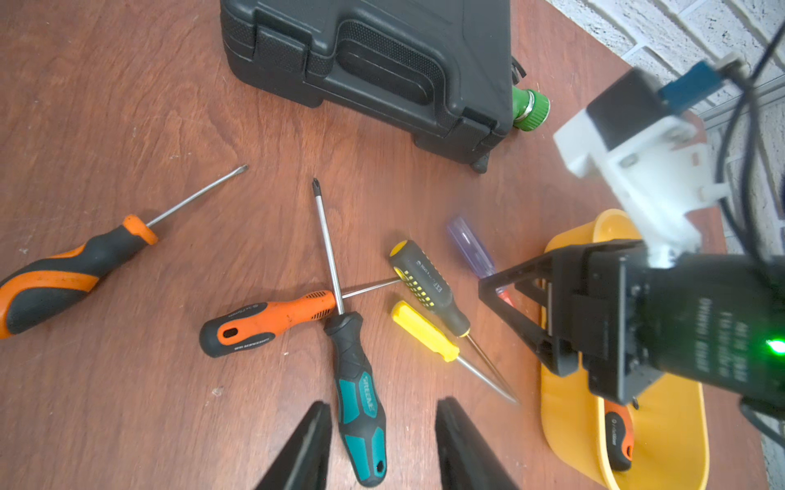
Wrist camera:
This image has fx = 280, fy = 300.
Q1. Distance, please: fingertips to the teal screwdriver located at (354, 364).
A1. About 10.0 cm from the teal screwdriver located at (354, 364).

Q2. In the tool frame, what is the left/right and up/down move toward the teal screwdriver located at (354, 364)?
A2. The sideways and vertical offset from the gripper's axis to the teal screwdriver located at (354, 364) is 2.2 cm to the left and 6.3 cm down.

